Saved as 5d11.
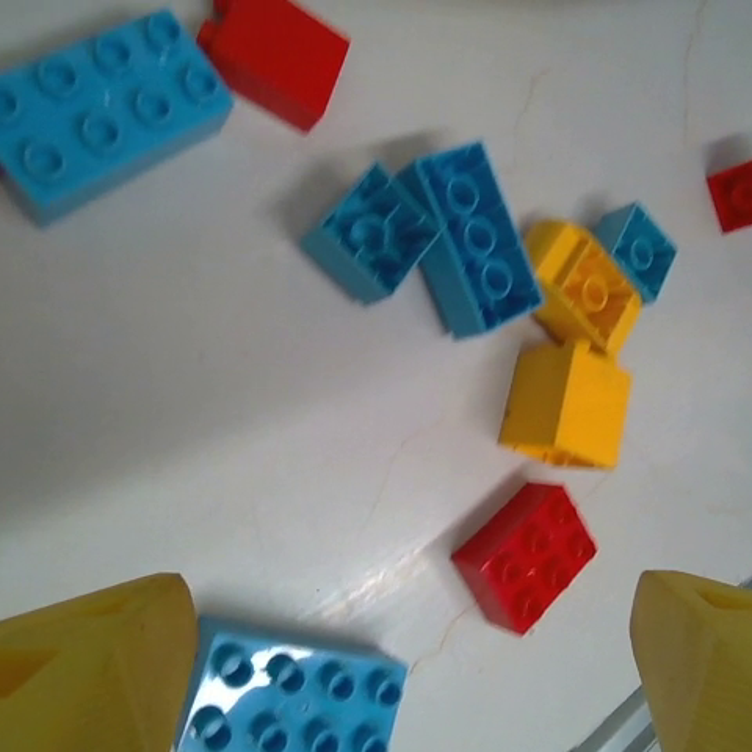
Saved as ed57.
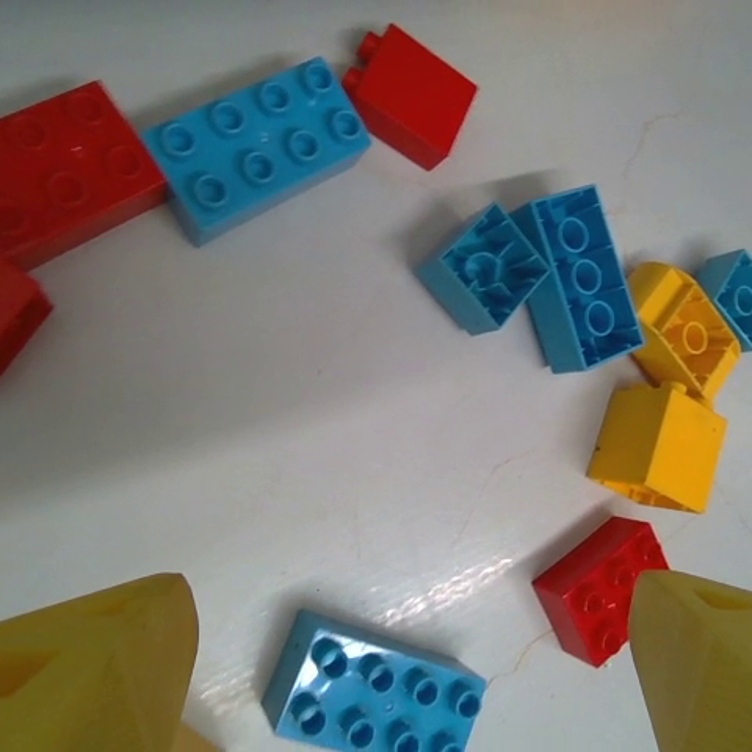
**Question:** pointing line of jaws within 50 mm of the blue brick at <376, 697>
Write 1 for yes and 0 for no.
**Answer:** 0

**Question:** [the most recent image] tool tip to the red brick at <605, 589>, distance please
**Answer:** 153 mm.

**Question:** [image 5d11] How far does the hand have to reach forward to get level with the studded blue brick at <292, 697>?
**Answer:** 46 mm.

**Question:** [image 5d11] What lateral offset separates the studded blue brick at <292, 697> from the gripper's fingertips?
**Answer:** Left: 33 mm.

